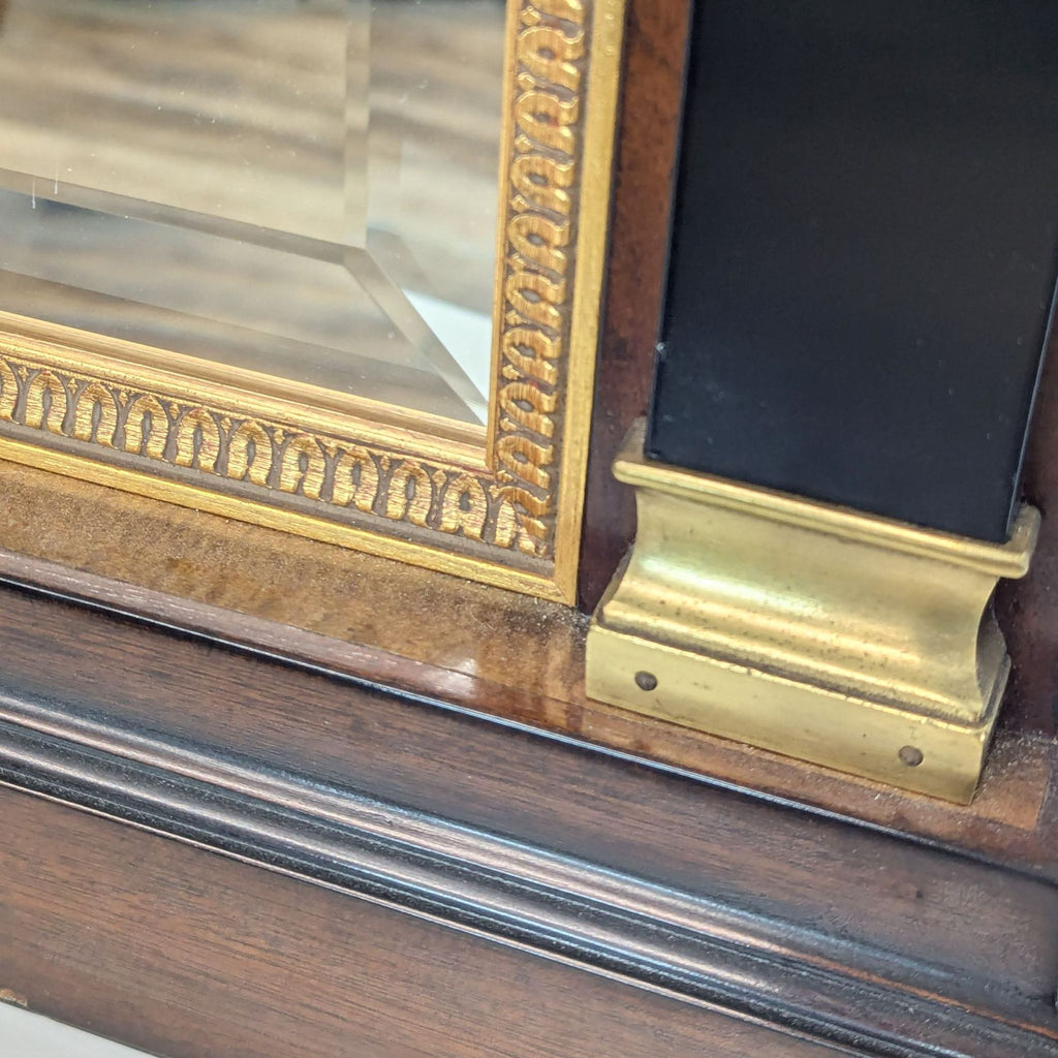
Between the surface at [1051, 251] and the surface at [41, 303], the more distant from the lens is the surface at [41, 303].
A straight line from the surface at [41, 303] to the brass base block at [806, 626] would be 17.5 centimetres long.
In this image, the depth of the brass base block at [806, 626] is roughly 37.6 centimetres.
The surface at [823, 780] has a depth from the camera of 37.7 centimetres.
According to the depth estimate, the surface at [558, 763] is 39.0 centimetres from the camera.
